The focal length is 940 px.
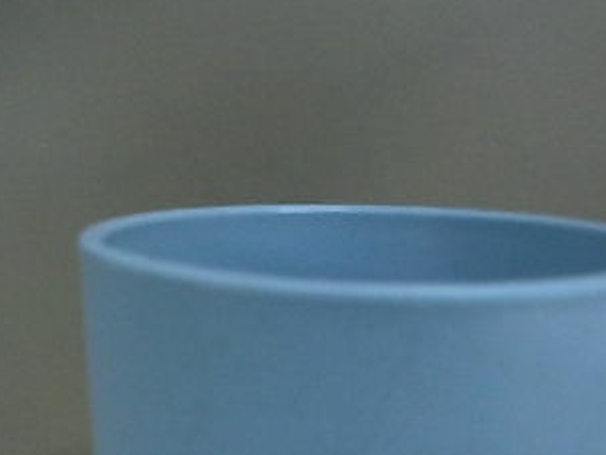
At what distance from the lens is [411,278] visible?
0.176 meters

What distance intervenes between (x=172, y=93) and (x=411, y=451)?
0.461 feet

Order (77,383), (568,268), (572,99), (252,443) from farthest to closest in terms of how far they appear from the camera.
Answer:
(572,99)
(77,383)
(568,268)
(252,443)

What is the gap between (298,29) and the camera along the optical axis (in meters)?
0.237

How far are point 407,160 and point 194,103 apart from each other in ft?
0.179

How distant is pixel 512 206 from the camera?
239 millimetres

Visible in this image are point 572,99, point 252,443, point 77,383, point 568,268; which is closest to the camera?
point 252,443

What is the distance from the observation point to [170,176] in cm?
23.0

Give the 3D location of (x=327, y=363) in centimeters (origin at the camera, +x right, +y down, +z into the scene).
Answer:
(0.3, 1.6, 11.0)

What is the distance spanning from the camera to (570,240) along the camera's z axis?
0.667ft

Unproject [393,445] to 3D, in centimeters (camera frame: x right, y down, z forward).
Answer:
(1.1, 2.7, 11.2)

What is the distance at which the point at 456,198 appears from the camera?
238 mm

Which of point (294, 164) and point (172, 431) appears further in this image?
point (294, 164)

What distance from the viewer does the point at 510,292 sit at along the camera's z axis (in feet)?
0.391

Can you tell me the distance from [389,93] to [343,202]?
30 millimetres

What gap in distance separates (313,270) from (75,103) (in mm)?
88

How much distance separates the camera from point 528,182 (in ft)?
0.788

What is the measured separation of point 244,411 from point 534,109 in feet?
0.503

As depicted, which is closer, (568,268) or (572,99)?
(568,268)

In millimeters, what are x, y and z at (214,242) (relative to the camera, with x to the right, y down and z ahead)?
(-17, 3, 179)

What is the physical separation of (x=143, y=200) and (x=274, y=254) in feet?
0.212

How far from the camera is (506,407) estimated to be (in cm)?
11.9
